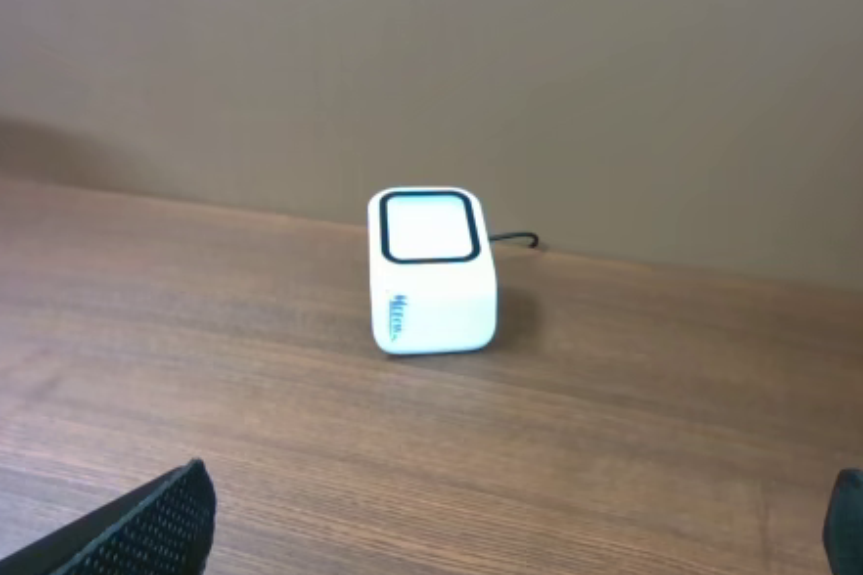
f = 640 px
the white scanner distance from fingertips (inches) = 14.2
